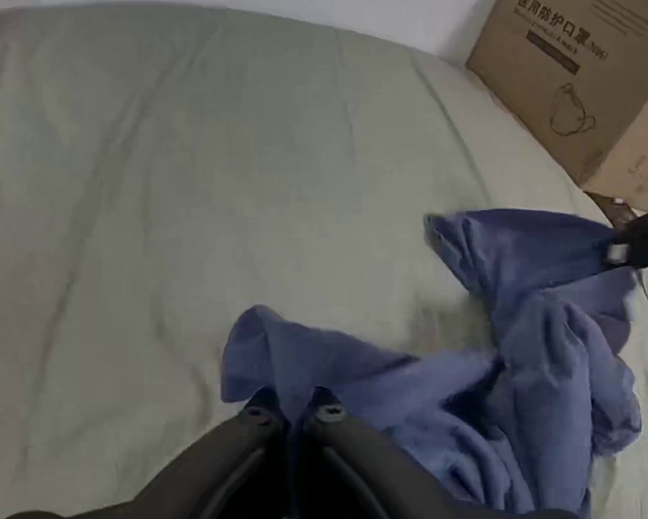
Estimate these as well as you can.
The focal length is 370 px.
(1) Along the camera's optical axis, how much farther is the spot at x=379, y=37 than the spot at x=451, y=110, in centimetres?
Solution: 23.6 cm
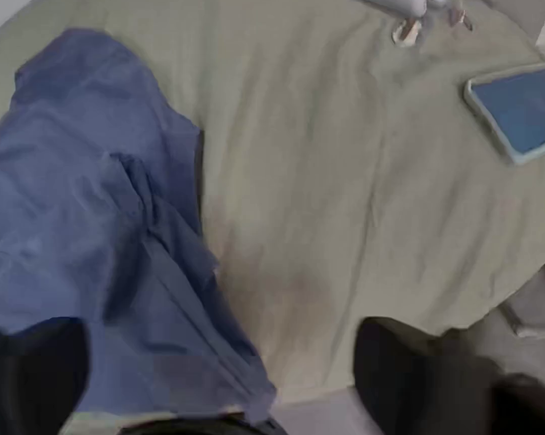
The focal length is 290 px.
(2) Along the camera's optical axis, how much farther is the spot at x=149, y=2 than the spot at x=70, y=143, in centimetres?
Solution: 8.5 cm
